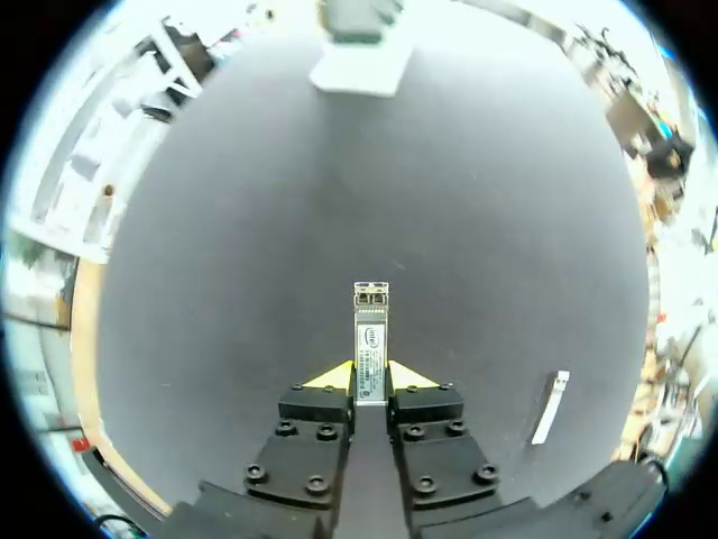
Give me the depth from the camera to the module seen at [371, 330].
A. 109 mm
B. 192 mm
A
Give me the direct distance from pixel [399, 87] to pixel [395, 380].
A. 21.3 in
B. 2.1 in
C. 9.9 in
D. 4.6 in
C
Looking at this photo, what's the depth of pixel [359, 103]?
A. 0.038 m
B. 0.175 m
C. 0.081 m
B
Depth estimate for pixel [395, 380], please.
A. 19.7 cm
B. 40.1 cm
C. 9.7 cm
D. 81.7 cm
C
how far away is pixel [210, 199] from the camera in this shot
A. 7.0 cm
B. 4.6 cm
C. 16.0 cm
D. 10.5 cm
C
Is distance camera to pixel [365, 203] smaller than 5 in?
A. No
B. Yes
A
